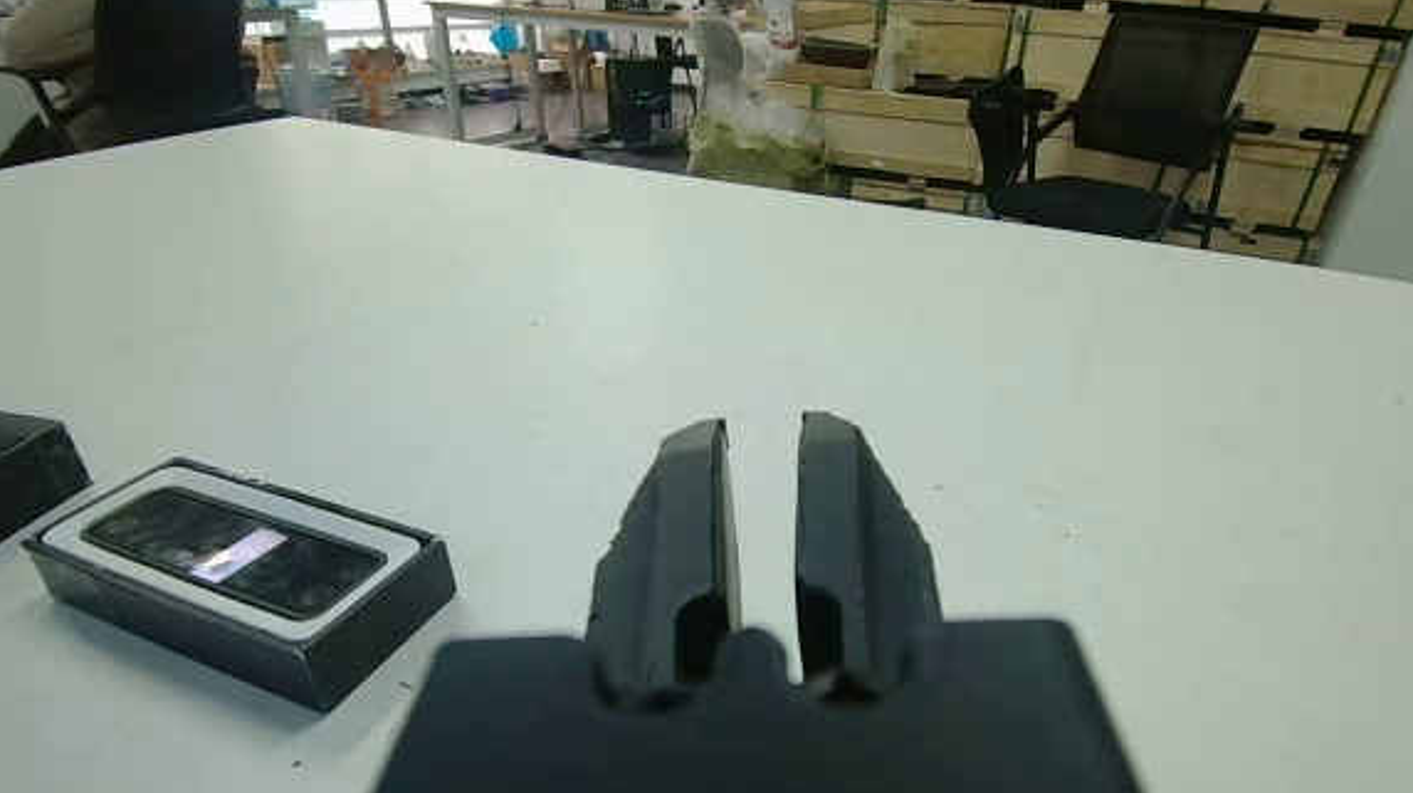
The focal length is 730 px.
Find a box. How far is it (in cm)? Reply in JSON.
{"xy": [314, 665], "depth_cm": 17.6}
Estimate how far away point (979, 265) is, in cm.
53.4
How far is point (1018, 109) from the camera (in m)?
2.017
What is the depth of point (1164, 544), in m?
0.254
